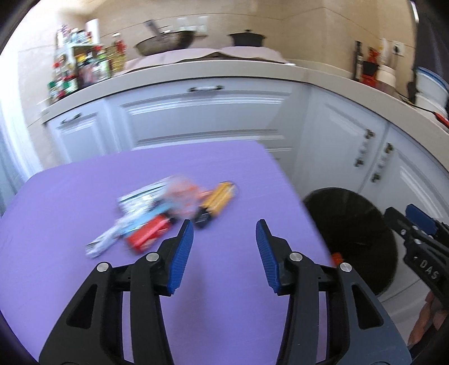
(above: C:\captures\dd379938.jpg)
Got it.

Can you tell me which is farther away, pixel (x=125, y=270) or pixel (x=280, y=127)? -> pixel (x=280, y=127)
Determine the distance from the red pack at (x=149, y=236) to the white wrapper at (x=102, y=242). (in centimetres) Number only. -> 6.6
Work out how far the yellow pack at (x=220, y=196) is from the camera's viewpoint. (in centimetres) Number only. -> 21.0
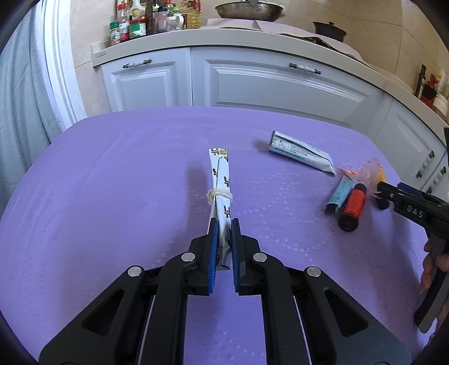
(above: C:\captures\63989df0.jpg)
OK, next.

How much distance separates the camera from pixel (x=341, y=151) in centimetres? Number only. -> 24.3
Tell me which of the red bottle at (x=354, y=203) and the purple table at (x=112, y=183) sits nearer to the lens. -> red bottle
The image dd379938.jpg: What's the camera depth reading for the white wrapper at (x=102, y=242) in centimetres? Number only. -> 15.8
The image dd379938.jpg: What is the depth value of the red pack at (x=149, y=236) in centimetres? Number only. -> 16.6
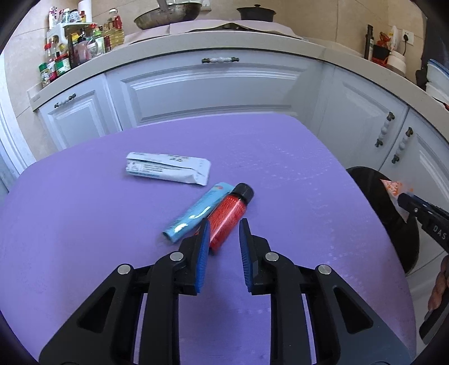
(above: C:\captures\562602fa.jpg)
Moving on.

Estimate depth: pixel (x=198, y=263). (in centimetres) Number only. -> 7.5
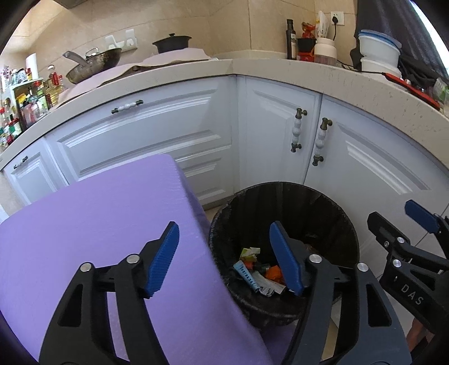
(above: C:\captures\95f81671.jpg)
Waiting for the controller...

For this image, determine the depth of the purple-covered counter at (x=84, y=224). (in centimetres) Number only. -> 19.9
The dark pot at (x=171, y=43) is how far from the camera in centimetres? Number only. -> 58.6
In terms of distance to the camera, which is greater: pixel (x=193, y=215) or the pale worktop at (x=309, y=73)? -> pale worktop at (x=309, y=73)
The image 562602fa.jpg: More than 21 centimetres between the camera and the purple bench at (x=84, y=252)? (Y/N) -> N
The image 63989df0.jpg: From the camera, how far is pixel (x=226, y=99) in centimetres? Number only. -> 58.6
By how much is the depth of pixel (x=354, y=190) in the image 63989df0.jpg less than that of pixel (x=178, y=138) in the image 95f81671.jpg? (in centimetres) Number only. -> 48.5
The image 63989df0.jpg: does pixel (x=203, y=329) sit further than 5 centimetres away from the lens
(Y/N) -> Y
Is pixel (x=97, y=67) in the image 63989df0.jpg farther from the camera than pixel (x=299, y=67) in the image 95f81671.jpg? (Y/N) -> Y
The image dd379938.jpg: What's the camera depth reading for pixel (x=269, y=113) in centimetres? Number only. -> 63.5
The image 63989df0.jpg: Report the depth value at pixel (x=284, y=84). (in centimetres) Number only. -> 51.5
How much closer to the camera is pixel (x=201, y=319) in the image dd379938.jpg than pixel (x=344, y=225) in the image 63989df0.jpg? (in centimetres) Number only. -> 2.6
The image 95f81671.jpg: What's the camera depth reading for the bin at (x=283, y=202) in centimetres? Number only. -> 35.8
